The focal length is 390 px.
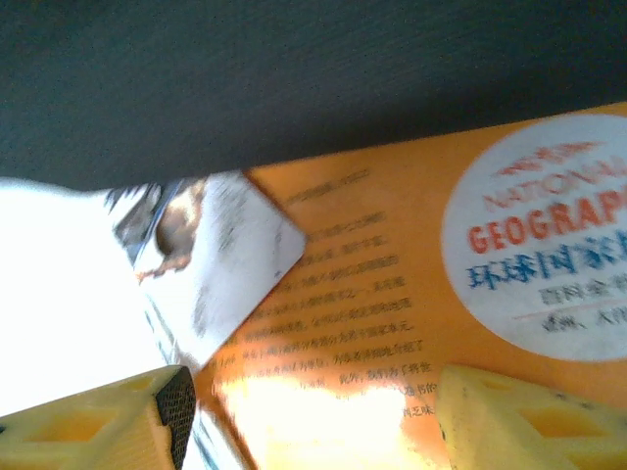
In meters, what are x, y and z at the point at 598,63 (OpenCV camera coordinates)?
(0.056, -0.034, 0.075)

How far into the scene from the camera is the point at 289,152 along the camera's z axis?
10.6 centimetres

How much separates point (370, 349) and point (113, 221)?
0.102 metres

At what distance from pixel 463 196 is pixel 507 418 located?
0.048 m

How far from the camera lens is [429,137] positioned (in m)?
0.091

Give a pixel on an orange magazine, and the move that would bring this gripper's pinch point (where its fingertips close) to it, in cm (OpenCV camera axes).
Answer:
[392, 274], offset (1.9, -2.6, 0.5)

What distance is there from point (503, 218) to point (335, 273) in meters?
0.043

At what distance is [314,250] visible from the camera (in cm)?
10.7

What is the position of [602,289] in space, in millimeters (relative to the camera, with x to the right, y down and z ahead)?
(61, 11, 80)

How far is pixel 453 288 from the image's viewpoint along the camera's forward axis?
0.092 meters

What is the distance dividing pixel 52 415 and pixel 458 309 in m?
0.086

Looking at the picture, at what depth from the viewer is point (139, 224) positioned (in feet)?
0.440

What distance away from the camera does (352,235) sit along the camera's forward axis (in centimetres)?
10.2

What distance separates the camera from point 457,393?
0.270 feet

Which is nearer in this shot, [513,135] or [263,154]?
[513,135]

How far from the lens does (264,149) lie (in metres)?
0.107

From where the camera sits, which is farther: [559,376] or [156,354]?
[156,354]

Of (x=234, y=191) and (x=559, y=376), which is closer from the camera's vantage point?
(x=559, y=376)
